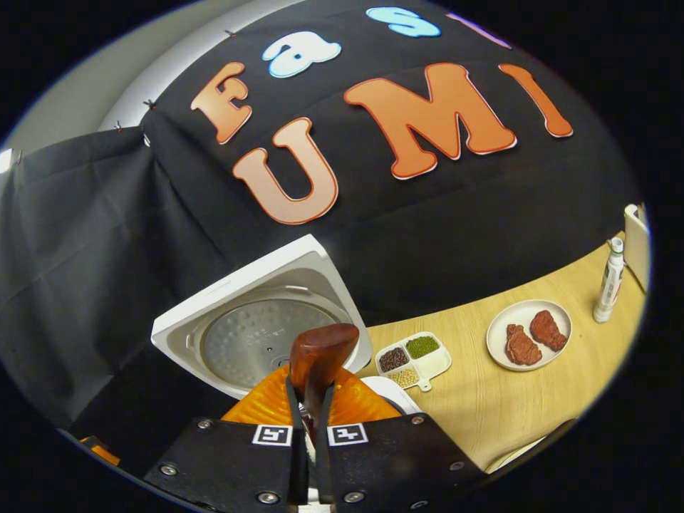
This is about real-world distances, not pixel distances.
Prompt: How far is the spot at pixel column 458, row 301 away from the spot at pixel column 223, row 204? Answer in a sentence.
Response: The Euclidean distance from the spot at pixel column 458, row 301 to the spot at pixel column 223, row 204 measures 0.877 m.

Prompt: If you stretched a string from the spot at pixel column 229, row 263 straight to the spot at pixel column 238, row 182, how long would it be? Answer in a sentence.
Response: The actual distance between the spot at pixel column 229, row 263 and the spot at pixel column 238, row 182 is close to 0.385 m.

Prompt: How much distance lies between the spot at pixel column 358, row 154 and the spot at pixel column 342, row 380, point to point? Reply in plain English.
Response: Straight-line distance, the spot at pixel column 358, row 154 to the spot at pixel column 342, row 380: 0.550 m.

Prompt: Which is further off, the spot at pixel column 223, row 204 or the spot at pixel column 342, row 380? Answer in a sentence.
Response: Checking the spot at pixel column 223, row 204 against the spot at pixel column 342, row 380, the farther from the camera turns out to be the spot at pixel column 223, row 204.

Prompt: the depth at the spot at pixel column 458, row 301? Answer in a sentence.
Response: The estimated depth of the spot at pixel column 458, row 301 from the camera is 0.627 m.

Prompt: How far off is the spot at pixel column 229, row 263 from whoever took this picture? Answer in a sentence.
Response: The distance between the lens and the spot at pixel column 229, row 263 is 0.843 m.

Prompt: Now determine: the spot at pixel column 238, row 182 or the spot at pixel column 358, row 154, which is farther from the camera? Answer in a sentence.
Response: Of the spot at pixel column 238, row 182 and the spot at pixel column 358, row 154, the one with the larger depth is the spot at pixel column 238, row 182.

